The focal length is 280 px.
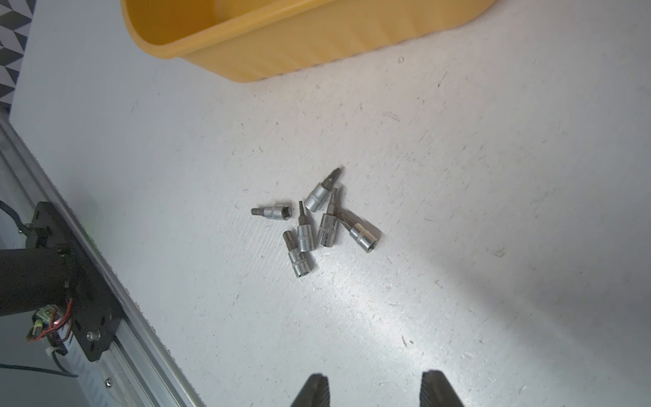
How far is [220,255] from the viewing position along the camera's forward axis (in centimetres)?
22.8

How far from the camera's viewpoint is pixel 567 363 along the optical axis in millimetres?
122

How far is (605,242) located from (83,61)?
1.553 ft

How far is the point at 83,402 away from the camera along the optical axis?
313 mm

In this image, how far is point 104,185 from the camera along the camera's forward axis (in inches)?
12.05

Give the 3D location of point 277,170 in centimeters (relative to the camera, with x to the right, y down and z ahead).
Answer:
(-3.3, -2.1, 20.5)

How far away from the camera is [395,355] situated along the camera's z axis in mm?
159

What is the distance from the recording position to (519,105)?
0.138 meters

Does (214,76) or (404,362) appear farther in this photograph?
(214,76)

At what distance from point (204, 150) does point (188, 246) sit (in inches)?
3.05

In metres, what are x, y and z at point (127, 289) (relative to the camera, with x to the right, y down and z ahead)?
(-0.194, 0.080, 0.285)

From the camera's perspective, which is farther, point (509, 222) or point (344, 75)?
point (344, 75)

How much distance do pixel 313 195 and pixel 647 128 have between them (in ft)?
0.547

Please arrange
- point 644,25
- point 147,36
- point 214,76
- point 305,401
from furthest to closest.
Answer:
1. point 214,76
2. point 147,36
3. point 644,25
4. point 305,401

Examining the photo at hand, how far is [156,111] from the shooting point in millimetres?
269

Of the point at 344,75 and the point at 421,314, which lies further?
the point at 344,75

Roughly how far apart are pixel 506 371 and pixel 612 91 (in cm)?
13.6

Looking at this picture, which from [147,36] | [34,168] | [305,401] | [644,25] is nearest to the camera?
[305,401]

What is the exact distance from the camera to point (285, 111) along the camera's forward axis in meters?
0.204

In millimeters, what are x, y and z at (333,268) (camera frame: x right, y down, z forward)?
(6, 40, 181)

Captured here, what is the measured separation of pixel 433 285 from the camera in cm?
15.2

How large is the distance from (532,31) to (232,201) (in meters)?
0.213

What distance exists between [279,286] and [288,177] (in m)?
0.073
